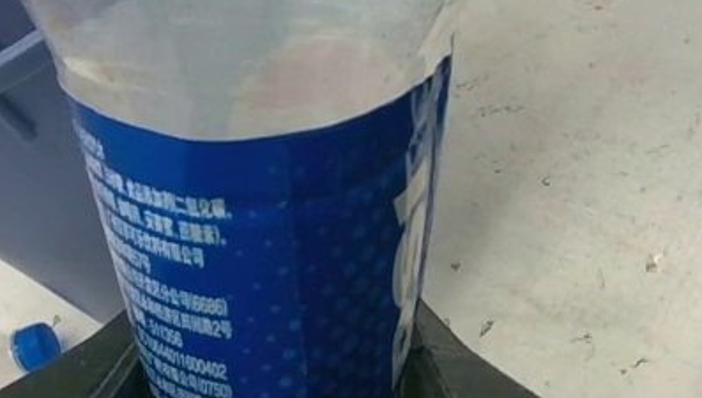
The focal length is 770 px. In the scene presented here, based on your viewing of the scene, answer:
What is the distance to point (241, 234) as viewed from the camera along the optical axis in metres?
0.076

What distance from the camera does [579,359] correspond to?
0.410m

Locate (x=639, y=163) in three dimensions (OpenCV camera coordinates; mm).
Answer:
(172, -21, 466)

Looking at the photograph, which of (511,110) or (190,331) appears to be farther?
(511,110)

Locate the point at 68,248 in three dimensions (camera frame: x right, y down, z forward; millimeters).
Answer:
(-124, 22, 330)

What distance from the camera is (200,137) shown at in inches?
2.78

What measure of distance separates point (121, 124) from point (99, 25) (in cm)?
1.0

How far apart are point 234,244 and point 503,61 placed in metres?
0.491

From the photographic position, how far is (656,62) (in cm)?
50.3

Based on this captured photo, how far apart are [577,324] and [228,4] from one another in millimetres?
382

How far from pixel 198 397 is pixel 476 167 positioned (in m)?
0.423

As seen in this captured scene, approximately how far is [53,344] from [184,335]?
1.491 ft

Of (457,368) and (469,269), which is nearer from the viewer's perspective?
(457,368)

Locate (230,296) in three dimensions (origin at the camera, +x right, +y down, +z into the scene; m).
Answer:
(-0.013, 0.010, 0.080)

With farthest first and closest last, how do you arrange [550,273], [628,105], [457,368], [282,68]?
[628,105]
[550,273]
[457,368]
[282,68]

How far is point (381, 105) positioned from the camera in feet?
0.247

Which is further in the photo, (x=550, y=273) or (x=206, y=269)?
(x=550, y=273)

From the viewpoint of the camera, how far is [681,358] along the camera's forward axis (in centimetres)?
39.6

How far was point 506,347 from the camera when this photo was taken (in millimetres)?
426

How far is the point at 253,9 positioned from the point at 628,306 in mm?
386

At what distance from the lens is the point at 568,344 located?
1.368 feet

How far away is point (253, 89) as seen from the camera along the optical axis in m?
0.073

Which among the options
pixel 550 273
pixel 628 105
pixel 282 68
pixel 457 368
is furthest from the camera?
pixel 628 105
